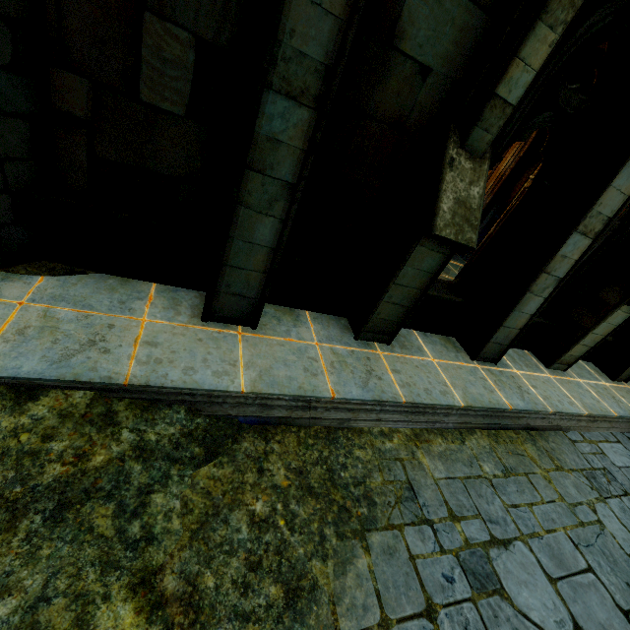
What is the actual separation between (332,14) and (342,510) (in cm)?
457

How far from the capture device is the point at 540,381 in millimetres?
6430

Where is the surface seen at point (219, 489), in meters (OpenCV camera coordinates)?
(-0.88, 1.59, 2.87)

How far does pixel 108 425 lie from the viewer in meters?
2.81

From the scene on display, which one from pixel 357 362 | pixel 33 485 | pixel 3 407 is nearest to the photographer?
pixel 33 485

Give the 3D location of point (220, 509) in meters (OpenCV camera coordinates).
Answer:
(-0.82, 1.70, 2.75)

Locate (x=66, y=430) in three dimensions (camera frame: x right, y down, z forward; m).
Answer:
(-2.09, 0.97, 2.64)

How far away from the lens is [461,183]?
3.89 m

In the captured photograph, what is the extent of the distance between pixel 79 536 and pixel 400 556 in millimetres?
2714

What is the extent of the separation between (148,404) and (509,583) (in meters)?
4.10

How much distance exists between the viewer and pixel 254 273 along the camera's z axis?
3.86 meters

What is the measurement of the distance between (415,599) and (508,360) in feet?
17.0

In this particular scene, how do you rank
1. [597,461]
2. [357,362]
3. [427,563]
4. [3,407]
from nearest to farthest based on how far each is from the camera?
[3,407] < [427,563] < [357,362] < [597,461]

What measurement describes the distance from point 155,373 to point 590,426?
785cm

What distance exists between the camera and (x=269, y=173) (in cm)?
328

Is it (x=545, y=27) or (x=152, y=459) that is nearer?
(x=152, y=459)

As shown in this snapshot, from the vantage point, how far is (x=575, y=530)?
412 cm

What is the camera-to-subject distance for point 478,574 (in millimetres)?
3189

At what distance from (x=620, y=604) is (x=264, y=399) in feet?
15.2

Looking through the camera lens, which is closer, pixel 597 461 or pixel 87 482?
pixel 87 482

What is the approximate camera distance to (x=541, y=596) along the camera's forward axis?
10.7 ft

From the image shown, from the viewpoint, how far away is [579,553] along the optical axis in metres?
3.86
